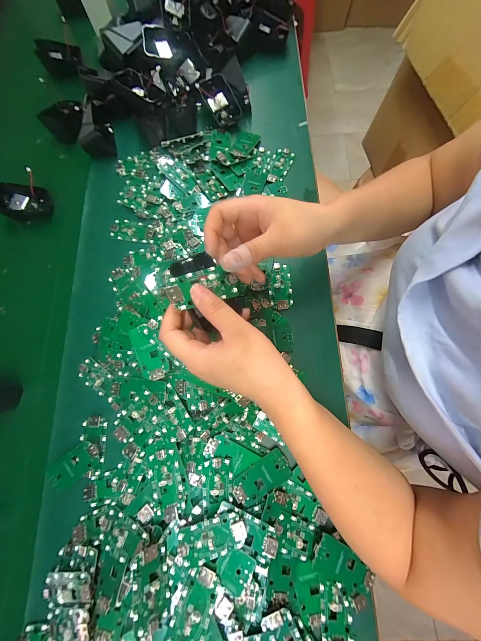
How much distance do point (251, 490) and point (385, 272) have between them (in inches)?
12.25

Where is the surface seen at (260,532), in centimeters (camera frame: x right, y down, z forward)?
(1.9, 20.5, 23.9)

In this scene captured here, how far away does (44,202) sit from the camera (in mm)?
375

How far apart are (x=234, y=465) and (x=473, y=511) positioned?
7.85 inches

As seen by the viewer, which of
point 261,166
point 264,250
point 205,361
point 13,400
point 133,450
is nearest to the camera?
point 205,361

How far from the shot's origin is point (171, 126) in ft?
1.222

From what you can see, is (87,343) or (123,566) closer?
(123,566)

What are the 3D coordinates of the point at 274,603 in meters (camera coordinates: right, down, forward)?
(0.032, 0.267, 0.233)

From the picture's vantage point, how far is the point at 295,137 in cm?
39.1

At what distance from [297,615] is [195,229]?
1.428ft

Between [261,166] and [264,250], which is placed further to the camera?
[261,166]

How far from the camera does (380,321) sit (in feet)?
1.039

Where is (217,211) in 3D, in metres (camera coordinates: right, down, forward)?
(-0.021, -0.098, 0.223)

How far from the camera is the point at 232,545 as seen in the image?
23.2cm

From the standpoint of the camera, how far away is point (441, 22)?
1.473 ft

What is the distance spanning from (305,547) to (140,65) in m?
0.679

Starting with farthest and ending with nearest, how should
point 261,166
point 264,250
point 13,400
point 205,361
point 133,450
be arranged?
point 261,166, point 13,400, point 133,450, point 264,250, point 205,361

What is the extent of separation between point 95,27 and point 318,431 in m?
0.677

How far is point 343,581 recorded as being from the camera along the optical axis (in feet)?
0.786

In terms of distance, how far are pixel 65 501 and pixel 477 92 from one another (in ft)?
2.699

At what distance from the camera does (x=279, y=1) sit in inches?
17.03

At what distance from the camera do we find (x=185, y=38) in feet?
1.263

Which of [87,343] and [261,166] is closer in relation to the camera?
[87,343]
